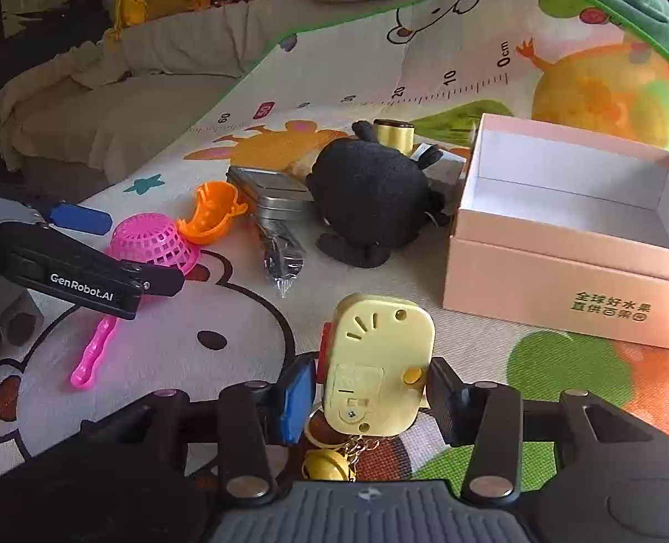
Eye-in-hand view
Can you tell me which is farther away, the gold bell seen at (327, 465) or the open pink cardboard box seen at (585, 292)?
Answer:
The open pink cardboard box
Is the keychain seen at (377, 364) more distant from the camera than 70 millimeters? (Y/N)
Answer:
Y
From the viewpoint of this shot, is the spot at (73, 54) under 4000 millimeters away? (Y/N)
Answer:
Y
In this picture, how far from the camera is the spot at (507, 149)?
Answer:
About 352 millimeters
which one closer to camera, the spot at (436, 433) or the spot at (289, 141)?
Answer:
The spot at (436, 433)
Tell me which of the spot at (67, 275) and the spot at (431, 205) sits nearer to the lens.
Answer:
The spot at (67, 275)
